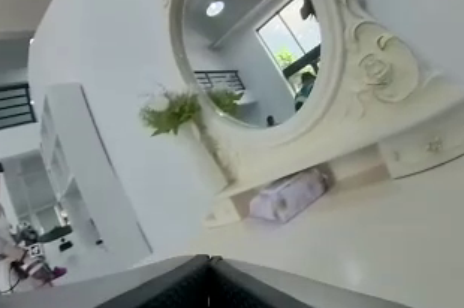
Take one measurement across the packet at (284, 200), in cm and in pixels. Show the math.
True size ≈ 17.2 cm
Opposite edges: (252, 216), (324, 182)
Size in pixels = √((324 - 252)² + (216 - 182)²) = 80 px
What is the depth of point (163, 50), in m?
0.779
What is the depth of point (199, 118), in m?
0.706
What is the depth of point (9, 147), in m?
2.673
